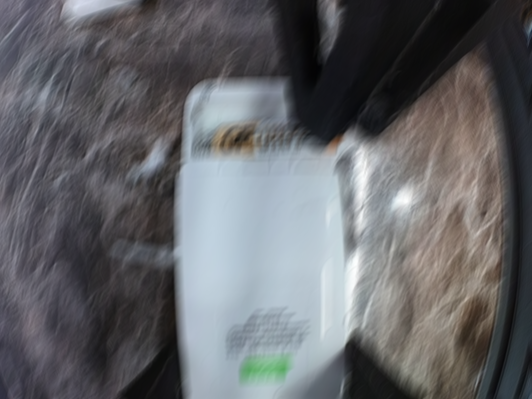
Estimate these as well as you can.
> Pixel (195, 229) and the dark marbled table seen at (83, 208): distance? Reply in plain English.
roughly 5.7 centimetres
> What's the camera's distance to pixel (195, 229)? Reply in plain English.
Looks like 8.6 centimetres.
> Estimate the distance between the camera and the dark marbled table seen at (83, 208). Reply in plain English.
I'd say 10.4 centimetres.
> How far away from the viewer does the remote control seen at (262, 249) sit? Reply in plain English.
About 8.6 centimetres.
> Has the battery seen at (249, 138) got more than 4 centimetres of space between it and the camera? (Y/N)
Y
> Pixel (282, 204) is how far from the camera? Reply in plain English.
It's roughly 8.8 centimetres from the lens.
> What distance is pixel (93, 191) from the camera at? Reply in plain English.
The camera is 10.5 centimetres from pixel (93, 191).
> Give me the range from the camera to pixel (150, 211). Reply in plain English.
I'd say 10.4 centimetres.
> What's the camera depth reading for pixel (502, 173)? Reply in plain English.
It's about 11.1 centimetres away.
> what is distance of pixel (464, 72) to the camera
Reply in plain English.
12.1 centimetres from the camera.
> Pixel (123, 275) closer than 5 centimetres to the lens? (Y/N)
N
